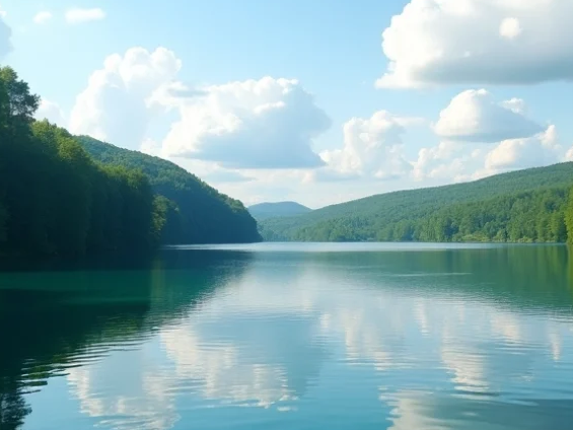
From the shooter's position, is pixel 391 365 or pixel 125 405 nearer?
pixel 125 405

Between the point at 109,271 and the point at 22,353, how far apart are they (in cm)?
3662

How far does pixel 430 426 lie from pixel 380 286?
90.2ft

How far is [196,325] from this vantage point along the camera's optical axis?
72.1 ft

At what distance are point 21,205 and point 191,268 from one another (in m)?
25.4

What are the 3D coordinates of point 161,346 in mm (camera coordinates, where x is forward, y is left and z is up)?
(17831, 3082, -3296)

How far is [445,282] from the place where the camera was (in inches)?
1546

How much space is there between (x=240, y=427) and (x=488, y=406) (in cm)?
406

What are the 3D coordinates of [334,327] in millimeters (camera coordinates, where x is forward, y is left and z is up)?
(21384, -1544, -3470)

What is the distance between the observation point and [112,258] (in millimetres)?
78459

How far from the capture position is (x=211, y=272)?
51951 mm

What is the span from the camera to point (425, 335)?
63.1 feet

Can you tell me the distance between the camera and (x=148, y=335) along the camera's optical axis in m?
19.8

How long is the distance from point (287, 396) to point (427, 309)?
14198mm

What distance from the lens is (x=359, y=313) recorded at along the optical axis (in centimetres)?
2475

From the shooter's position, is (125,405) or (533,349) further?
(533,349)

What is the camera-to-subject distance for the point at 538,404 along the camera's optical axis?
11.2 metres

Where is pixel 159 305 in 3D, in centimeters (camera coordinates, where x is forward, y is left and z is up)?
(2782, 490, -355)

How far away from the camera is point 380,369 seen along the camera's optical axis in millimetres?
14589

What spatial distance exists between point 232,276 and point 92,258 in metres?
35.9
